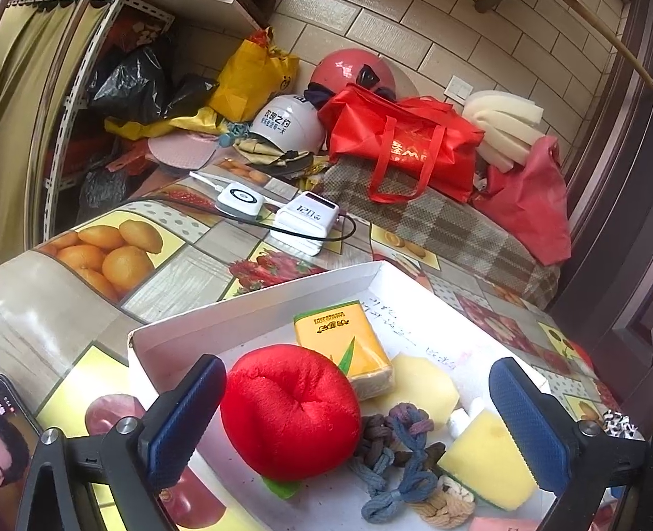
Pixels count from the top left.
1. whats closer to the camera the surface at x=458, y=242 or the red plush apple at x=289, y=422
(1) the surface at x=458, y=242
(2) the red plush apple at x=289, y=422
2
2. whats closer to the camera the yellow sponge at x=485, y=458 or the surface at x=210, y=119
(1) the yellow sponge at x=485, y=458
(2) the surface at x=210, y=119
1
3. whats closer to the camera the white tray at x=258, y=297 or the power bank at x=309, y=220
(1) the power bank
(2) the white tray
2
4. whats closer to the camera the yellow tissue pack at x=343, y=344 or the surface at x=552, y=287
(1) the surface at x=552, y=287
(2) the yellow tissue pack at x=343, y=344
2
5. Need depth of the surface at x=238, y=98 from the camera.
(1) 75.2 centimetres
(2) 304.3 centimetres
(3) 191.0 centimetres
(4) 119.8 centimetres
1
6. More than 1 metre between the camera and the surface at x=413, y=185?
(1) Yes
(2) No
2
